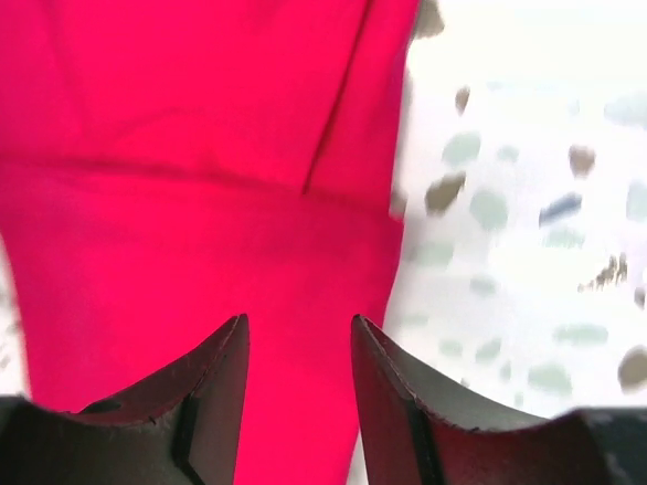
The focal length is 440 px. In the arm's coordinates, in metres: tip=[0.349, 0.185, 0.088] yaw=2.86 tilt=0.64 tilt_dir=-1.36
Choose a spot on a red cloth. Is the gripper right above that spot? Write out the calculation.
Red cloth: at (187, 176)
Spot straight below the gripper: (343, 272)
Gap right in the image: about -0.077 m
Gap up in the image: about 0.042 m
Image right, in the arm's axes = (cos(yaw), sin(yaw)) = (cos(2.86), sin(2.86)) = (-0.961, 0.278)
Image up, in the arm's axes = (-sin(yaw), cos(yaw)) = (-0.278, -0.961)
Move = gap right * image right + gap up * image up = -0.077 * (-0.961, 0.278) + 0.042 * (-0.278, -0.961) = (0.062, -0.062) m
Goal = tip + move = (0.349, 0.185) + (0.062, -0.062) = (0.411, 0.123) m
Distance to move = sqrt(0.062^2 + (-0.062)^2) = 0.088 m
Lined up (within 0.02 m)? 0.088 >= 0.02, so no
